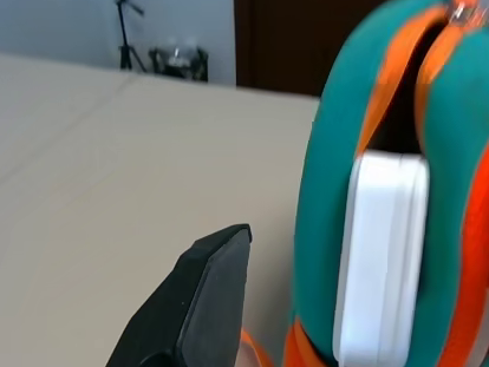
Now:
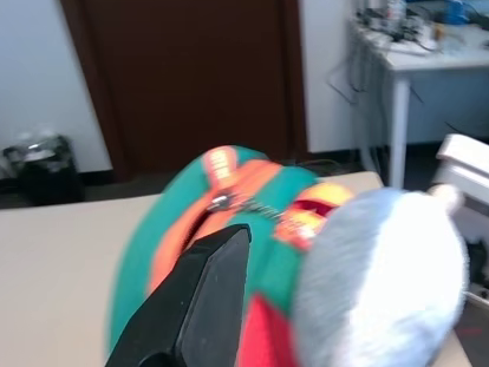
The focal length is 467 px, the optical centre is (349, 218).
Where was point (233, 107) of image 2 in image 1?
hidden
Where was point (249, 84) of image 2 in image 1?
hidden
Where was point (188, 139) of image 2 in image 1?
[313, 79]
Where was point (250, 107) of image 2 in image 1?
hidden
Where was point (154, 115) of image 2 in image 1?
[288, 47]
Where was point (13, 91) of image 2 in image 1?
out of view
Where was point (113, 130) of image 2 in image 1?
[248, 53]
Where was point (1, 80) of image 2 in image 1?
out of view
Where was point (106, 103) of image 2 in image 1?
[249, 25]
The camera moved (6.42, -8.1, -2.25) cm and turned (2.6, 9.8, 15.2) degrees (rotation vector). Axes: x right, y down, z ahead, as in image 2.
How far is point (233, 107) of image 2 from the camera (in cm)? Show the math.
Same point in image 1: hidden, so can't triangulate
Depth by eye: about 227.2 cm
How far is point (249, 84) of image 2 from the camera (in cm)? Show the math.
Same point in image 1: hidden, so can't triangulate
Depth by eye: about 222.1 cm
